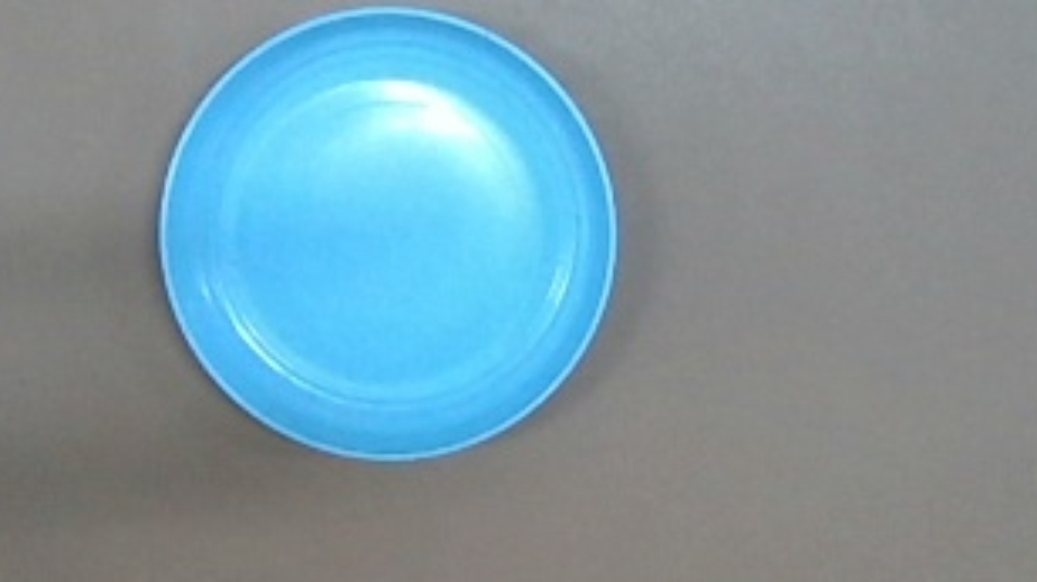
the plate @ <388, 233> width across (m): 0.199
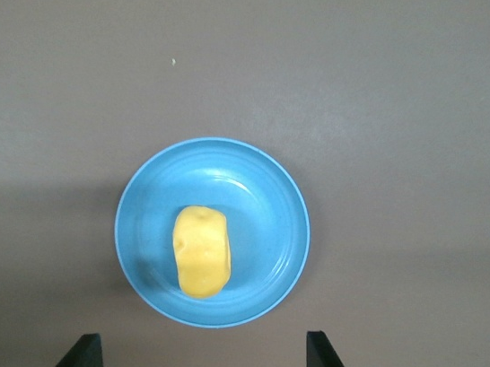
the potato @ <202, 249> width across (m): 0.053
